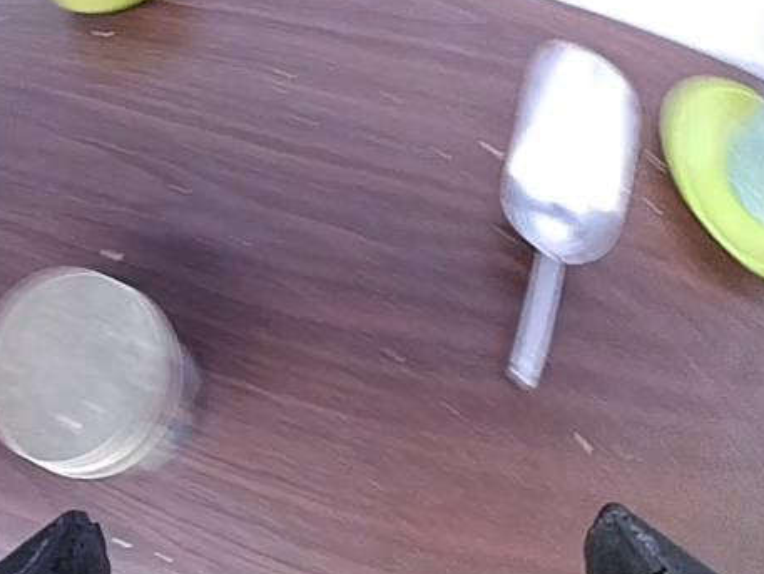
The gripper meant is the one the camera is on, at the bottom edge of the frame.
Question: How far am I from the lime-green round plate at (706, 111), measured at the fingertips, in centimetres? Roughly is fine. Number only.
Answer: 37

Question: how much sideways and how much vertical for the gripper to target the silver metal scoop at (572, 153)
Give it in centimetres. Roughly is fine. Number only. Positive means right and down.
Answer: 12, -2

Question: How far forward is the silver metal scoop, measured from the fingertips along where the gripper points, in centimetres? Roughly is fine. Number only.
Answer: 20

